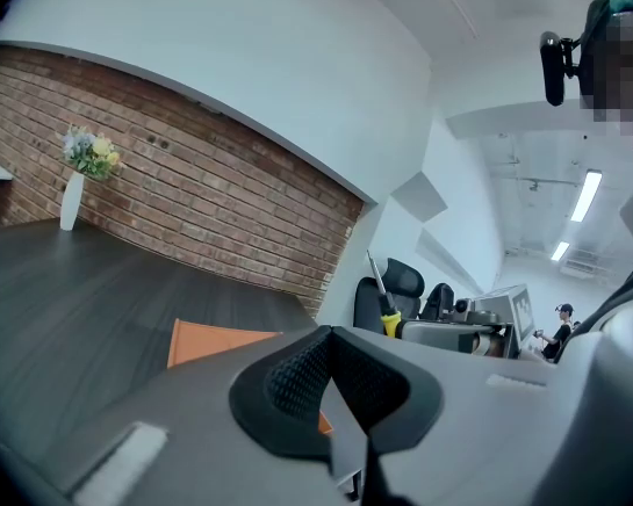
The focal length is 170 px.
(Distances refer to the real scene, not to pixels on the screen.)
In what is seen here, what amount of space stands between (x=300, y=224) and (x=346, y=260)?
1.145 ft

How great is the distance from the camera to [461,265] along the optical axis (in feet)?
5.732

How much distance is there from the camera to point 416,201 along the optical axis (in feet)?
3.047

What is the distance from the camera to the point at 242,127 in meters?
0.666

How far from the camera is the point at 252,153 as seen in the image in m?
0.722

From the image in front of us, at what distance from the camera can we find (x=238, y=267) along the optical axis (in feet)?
2.688

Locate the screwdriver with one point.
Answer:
[386, 297]

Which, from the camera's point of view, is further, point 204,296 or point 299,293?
point 299,293

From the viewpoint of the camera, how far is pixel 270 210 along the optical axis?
0.825 metres

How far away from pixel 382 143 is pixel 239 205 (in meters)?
0.818

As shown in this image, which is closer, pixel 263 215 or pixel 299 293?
pixel 263 215

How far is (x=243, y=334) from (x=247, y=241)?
53.3 centimetres

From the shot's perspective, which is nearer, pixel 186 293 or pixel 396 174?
pixel 186 293

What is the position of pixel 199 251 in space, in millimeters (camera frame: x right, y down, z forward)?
(-530, -5, 721)

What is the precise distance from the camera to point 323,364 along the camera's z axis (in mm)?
95

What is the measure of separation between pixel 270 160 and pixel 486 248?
11.096 ft

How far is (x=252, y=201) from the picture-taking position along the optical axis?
779 millimetres

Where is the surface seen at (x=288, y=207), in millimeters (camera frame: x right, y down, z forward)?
(-142, -231, 863)
